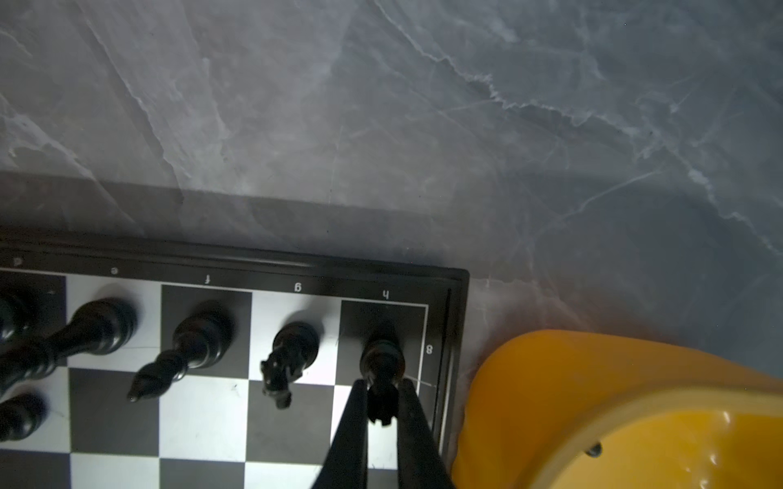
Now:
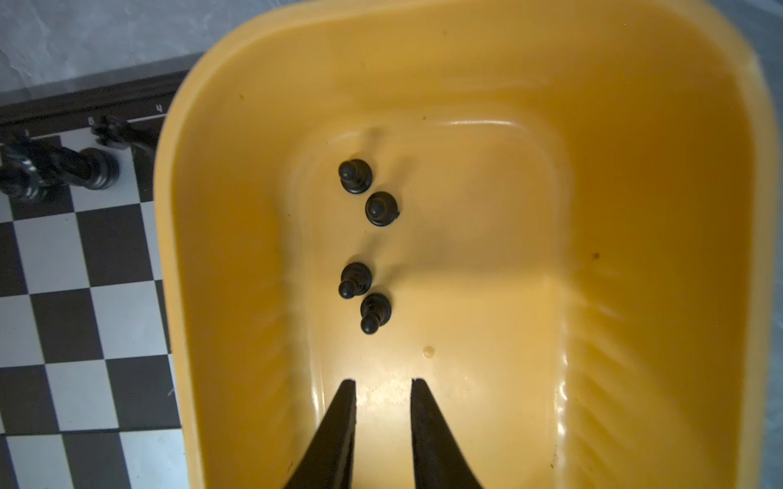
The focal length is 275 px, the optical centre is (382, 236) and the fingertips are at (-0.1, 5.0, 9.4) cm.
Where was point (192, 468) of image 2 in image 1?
out of view
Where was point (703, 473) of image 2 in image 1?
out of view
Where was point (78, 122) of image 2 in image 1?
[280, 284]
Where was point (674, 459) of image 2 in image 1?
out of view
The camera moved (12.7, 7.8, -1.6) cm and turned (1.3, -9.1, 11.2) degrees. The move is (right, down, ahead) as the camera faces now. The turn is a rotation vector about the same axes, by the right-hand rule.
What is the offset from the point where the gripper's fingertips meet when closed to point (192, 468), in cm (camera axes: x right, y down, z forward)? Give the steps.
Match in image 1: out of view, so can't triangulate
Depth ~ 8.8 cm
Right of the camera ~ -6.1 cm
Down from the camera ~ 7.0 cm
Offset = (right, down, depth) - fingertips = (-6.1, 7.0, 8.8) - (-0.1, 5.0, 9.4) = (-6.0, 2.0, -0.6) cm
Would closing now pinch that exact spot? no
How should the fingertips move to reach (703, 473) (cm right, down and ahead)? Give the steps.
Match in image 1: out of view, so can't triangulate
Depth ~ 8.2 cm
Right of the camera ~ 9.6 cm
Down from the camera ~ 6.6 cm
Offset = (right, down, depth) - fingertips = (9.6, 6.6, 8.2) - (-0.1, 5.0, 9.4) = (9.7, 1.6, -1.2) cm
Would closing now pinch that exact spot? no
